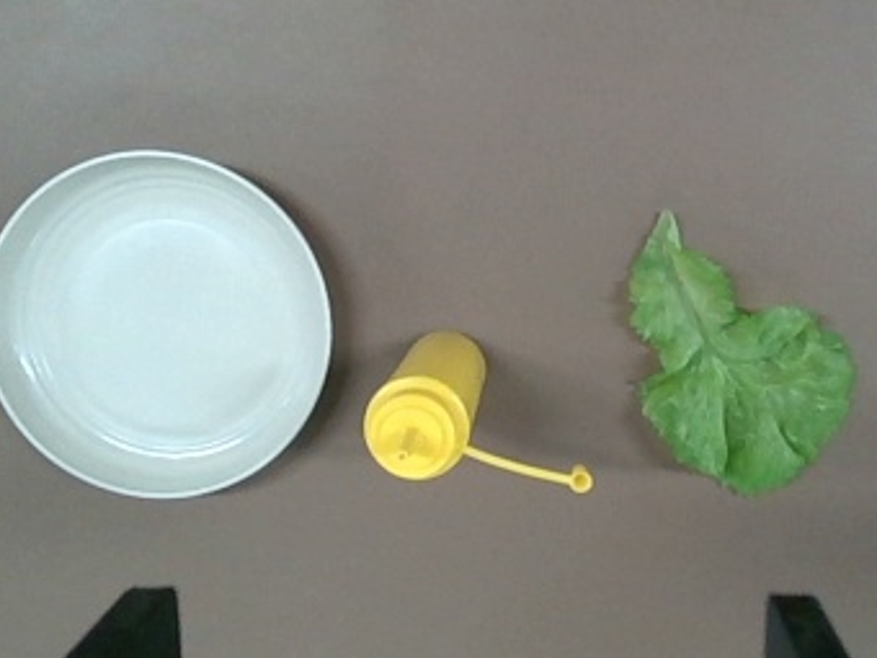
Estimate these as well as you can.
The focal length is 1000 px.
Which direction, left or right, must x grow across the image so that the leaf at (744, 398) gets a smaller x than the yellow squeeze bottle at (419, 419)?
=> left
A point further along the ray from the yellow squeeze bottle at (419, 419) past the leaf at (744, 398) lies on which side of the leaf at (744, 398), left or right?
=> right
